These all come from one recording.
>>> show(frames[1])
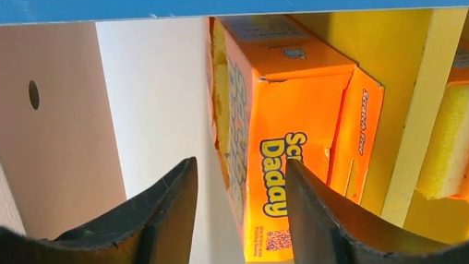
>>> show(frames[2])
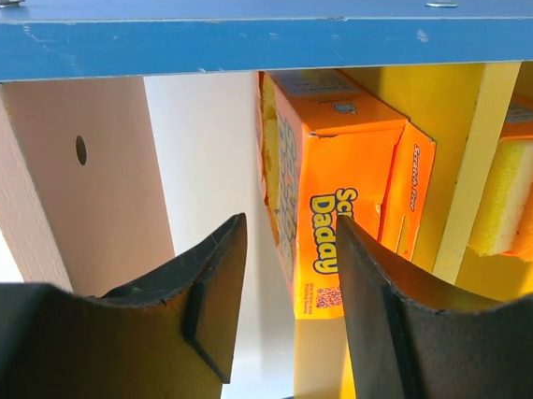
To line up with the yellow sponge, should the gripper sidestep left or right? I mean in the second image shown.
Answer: right
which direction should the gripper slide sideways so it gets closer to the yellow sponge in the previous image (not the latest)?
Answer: right
